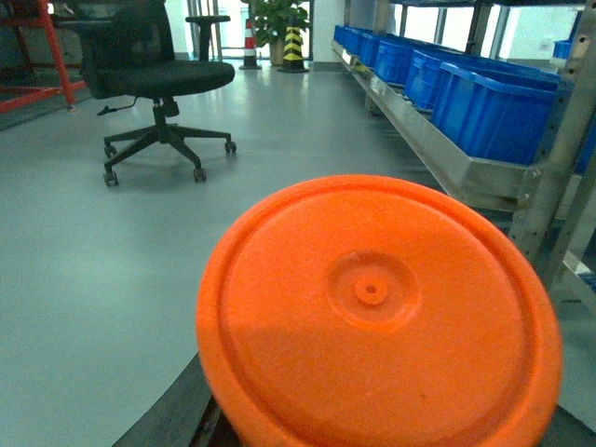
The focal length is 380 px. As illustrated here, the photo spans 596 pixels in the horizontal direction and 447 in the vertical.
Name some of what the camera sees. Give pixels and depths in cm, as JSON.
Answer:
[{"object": "orange disc", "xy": [373, 316], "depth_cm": 6.5}]

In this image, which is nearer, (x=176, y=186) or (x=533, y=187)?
(x=533, y=187)

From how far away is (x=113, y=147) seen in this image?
1.839 metres

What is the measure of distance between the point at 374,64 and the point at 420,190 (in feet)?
7.026

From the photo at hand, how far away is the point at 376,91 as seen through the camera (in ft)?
5.503

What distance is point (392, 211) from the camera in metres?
0.066

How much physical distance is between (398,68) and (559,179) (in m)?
1.033

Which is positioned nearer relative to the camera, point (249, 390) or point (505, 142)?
point (249, 390)

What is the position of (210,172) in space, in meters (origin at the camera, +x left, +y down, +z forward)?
(0.420, -0.263, 1.681)

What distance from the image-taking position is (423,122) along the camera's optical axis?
1067 mm

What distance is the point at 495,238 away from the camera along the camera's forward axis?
0.067 metres

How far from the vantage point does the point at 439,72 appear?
1.170 metres

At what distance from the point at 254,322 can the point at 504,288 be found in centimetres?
4.3

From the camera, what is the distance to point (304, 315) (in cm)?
6.4

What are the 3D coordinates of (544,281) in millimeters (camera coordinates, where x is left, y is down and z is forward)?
(-536, 113, 830)

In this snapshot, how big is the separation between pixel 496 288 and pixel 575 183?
0.951 m

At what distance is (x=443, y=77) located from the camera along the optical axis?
39.97 inches

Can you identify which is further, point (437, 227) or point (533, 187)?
point (533, 187)
